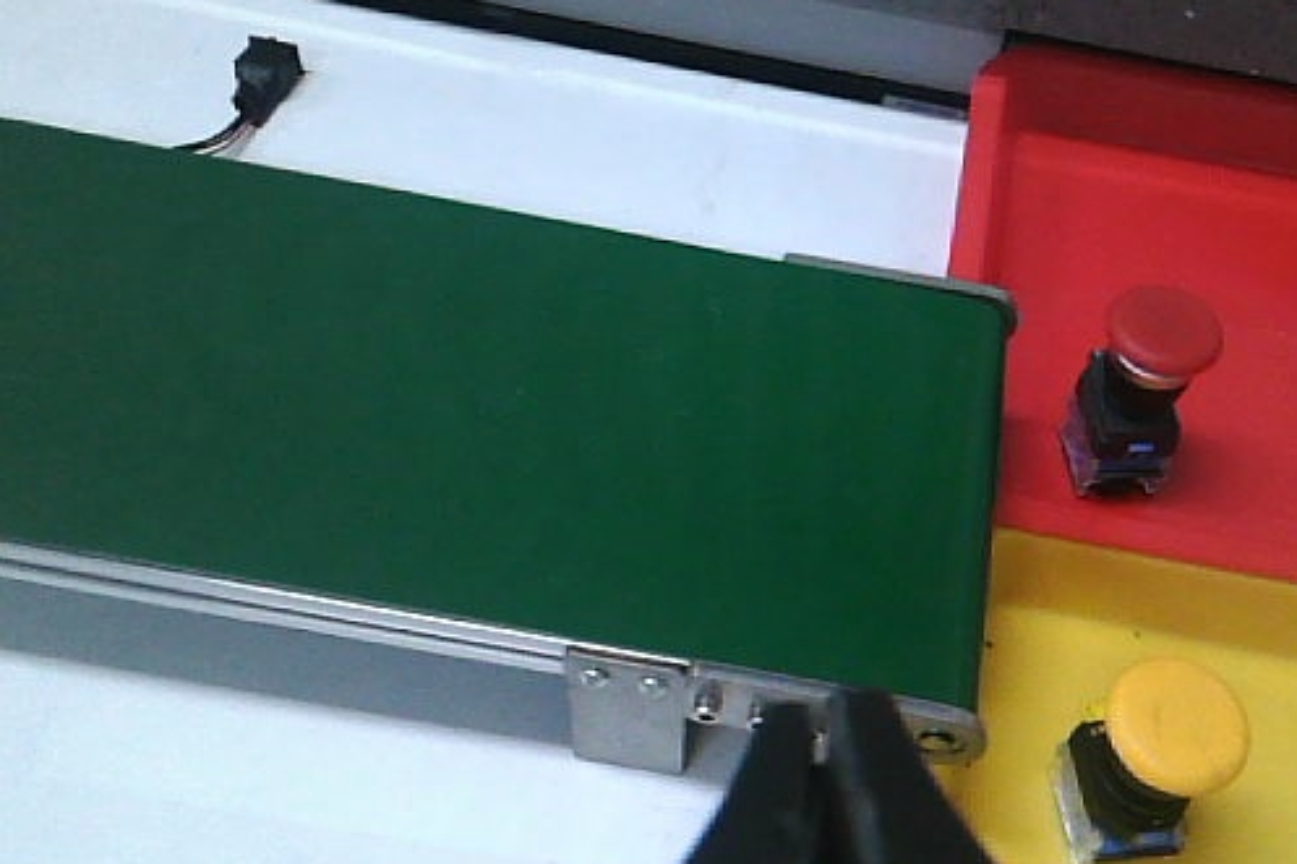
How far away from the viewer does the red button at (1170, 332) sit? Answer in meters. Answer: ~0.409 meters.
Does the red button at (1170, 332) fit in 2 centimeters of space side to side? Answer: No.
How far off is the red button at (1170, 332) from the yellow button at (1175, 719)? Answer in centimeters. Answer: ~13.2 centimeters.
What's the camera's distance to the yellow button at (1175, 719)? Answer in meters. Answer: ~0.335 meters.
